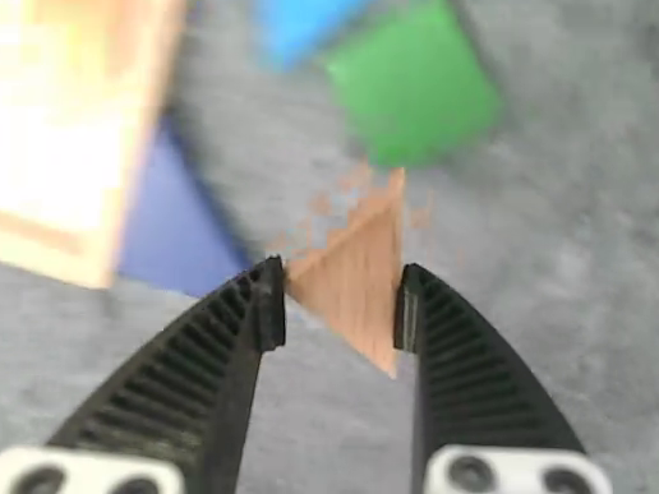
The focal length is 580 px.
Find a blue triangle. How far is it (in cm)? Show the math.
Pixel: (178, 248)
Edges: (123, 243), (206, 195)
Apparent size = sqrt((206 - 123)**2 + (243 - 195)**2) = 96 px
Actual size ~ 2.7 cm
Depth = focal length * actual size / apparent size = 580 * 2.7 / 96 = 16.3 cm
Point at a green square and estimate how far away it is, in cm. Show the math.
Pixel: (419, 97)
Edges: (351, 118), (475, 53)
Apparent size = sqrt((475 - 351)**2 + (118 - 53)**2) = 140 px
Actual size ~ 3.6 cm
Depth = focal length * actual size / apparent size = 580 * 3.6 / 140 = 14.9 cm
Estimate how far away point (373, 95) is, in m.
0.15
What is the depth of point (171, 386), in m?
0.09
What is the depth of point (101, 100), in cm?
15.1
